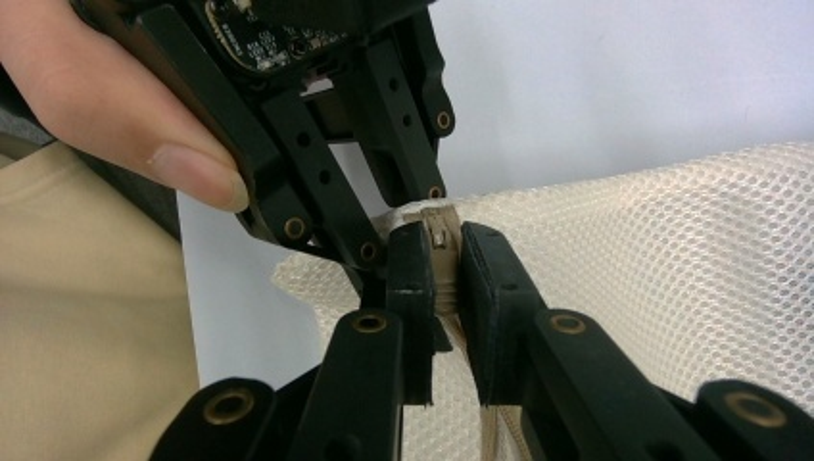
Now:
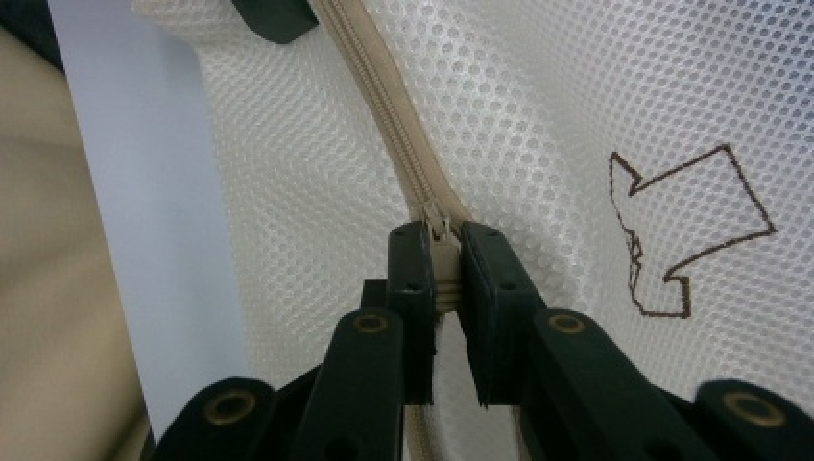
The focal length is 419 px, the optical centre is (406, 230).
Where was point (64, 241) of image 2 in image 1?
[157, 403]
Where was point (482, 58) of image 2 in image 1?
hidden
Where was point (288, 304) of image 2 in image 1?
out of view
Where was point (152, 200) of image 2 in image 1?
hidden
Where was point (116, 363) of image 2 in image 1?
out of view
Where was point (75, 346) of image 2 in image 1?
out of view
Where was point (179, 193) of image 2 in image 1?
hidden
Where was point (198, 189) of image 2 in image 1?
hidden
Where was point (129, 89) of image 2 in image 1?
[247, 312]
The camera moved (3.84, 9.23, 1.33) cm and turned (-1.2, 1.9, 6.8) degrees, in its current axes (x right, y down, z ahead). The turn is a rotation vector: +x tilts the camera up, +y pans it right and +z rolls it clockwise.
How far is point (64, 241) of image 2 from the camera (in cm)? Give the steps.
In image 1: (157, 403)
Lens distortion: small
With the camera's turn undone = (157, 403) rotated by (1.2, -1.9, -6.8) degrees = (162, 425)
Shift in y = 425 - 241 = 184 px
Pixels from centre = 425 - 230 = 195 px
Depth = (focal length * move down - pixels from centre * move ahead) / shift = (419 * 9.23 - 195 * 1.33) / 184 = (3867.37 - 259.35) / 184 = 3608.02 / 184 = 19.6 cm
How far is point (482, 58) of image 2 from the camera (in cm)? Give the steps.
In image 1: hidden, so can't triangulate
Depth by eye ~ 9.6 cm
